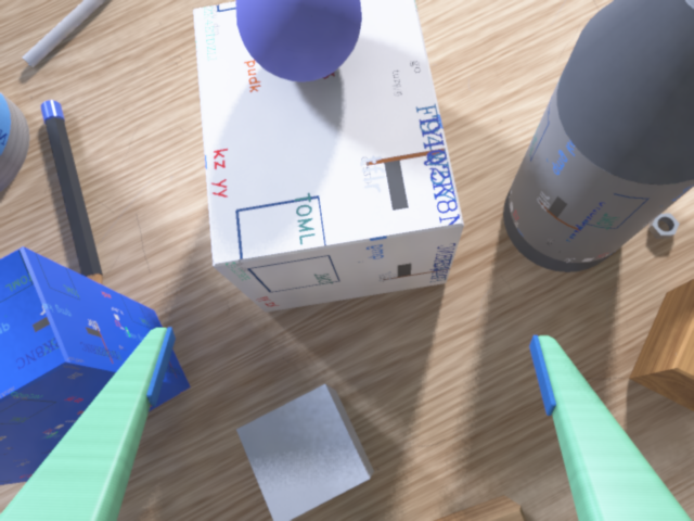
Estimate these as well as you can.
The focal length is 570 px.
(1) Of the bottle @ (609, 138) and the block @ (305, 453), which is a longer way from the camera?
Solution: the block
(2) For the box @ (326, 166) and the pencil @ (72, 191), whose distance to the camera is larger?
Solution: the pencil
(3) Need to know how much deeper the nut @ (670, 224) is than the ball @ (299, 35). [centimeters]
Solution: about 8.0cm
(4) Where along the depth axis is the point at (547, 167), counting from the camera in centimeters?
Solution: about 18.7cm
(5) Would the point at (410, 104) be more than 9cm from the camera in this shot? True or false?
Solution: true
